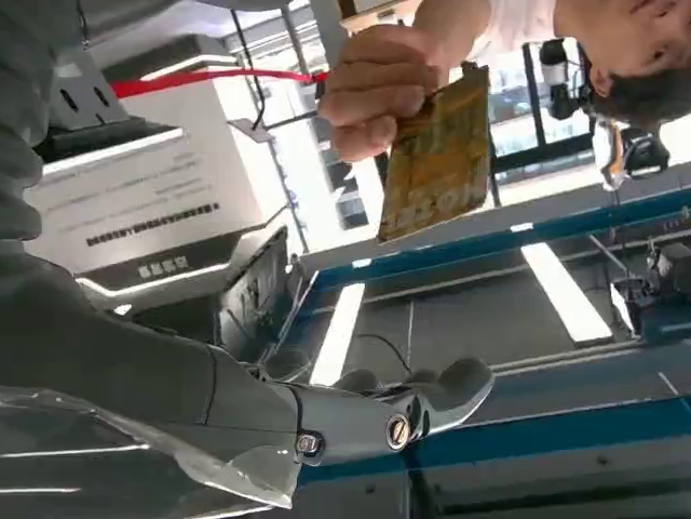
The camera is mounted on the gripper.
I'm trying to tell which is farther from the camera, the point at (82, 229) or the point at (619, 174). the point at (82, 229)
how far is the point at (82, 229) from the point at (546, 385) in real life
(Unit: cm) Round it. Don't use digits. five hundred twenty-one centimetres
camera distance: the point at (91, 197) less than the point at (432, 462)? Yes or no? no
How far away does the point at (546, 385) sit from the point where this was shot, in cm? Round it. Don't use digits. two hundred twenty centimetres
